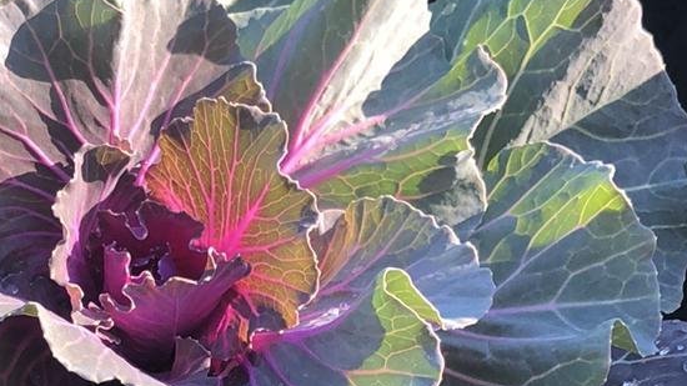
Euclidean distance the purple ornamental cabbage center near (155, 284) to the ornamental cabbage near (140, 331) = 17 mm.
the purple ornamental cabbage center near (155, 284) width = 65 mm.
